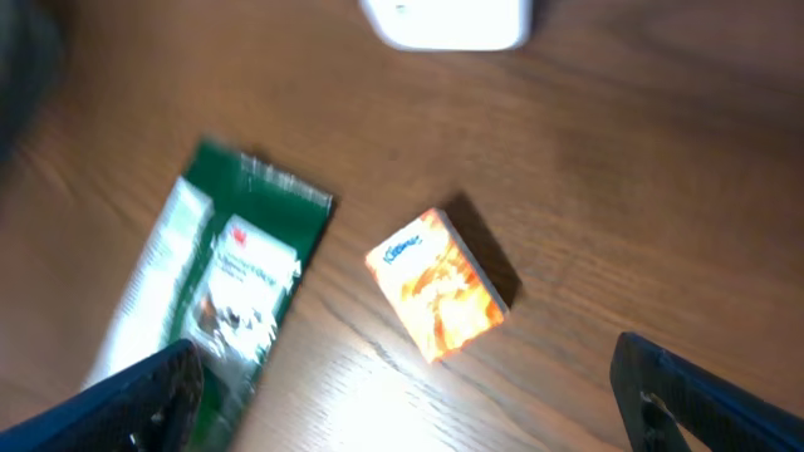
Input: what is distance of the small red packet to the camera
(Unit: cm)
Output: 22.7 cm.
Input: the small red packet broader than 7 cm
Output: No.
